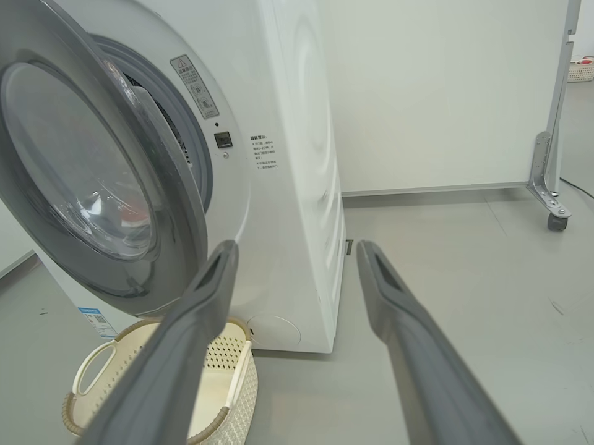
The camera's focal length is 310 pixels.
Which is closest to the camera between pixel 74,47 and pixel 455,129? pixel 74,47
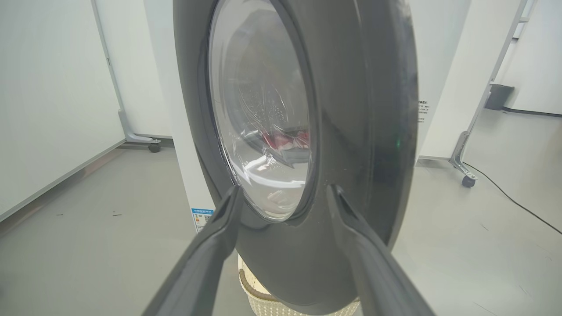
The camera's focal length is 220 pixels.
Which is closest to the camera between pixel 498,245 and pixel 503,213? pixel 498,245
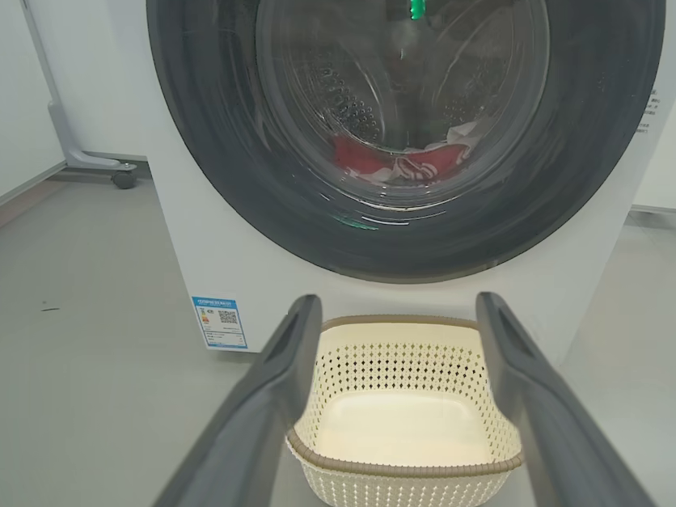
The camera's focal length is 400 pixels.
Which is closest to the camera between pixel 361,415 and pixel 632,30? pixel 632,30
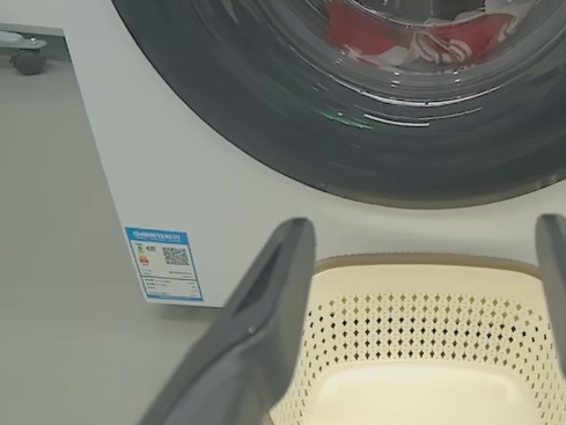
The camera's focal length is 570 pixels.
Which is closest to the camera between pixel 504,312 and pixel 453,136? pixel 453,136
